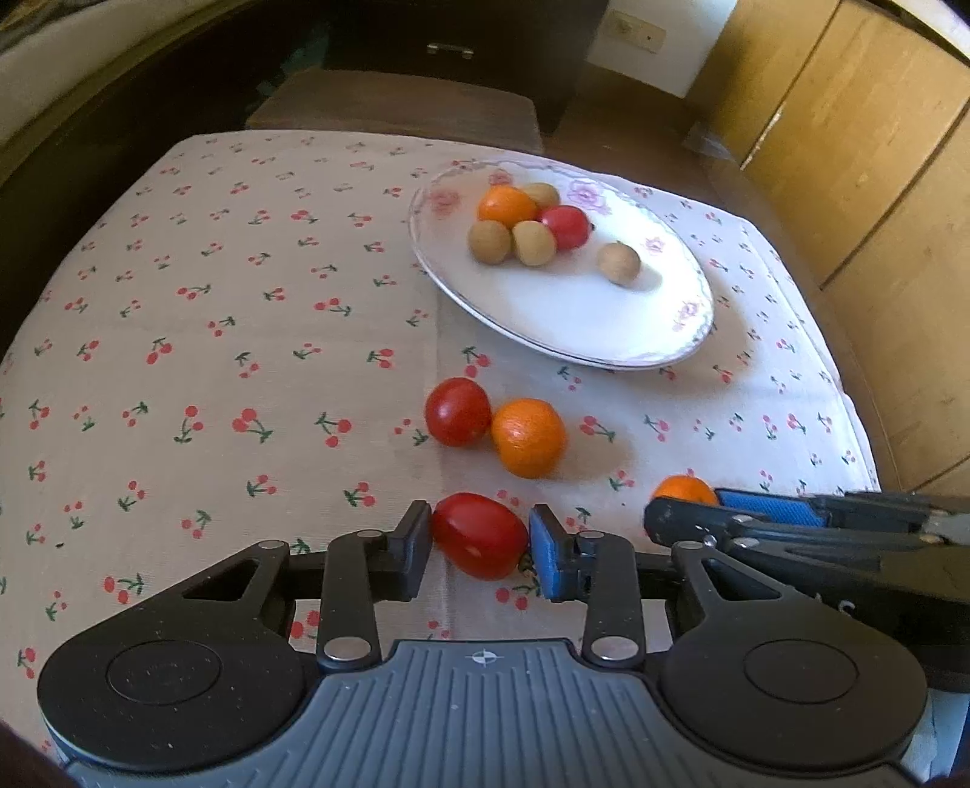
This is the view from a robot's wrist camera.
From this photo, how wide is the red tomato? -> 3.3 centimetres
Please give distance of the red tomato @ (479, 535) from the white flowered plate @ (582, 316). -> 15.4 centimetres
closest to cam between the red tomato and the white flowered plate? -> the red tomato
